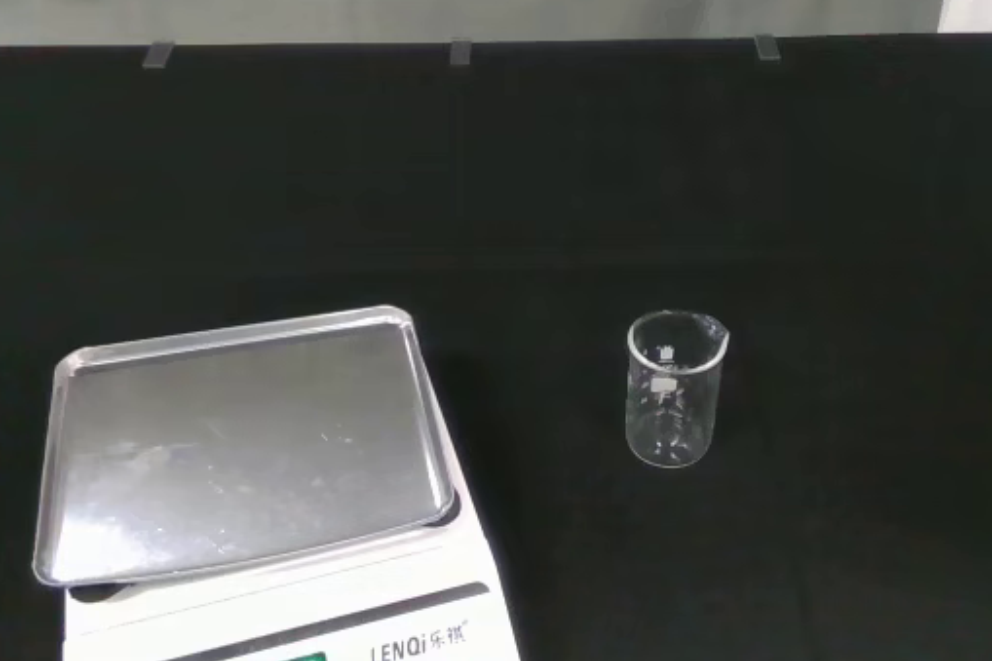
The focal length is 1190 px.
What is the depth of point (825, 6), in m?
1.420
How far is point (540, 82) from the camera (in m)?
1.009
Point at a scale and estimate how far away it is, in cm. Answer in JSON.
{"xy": [266, 546], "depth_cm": 54.1}
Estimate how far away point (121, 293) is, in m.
0.789
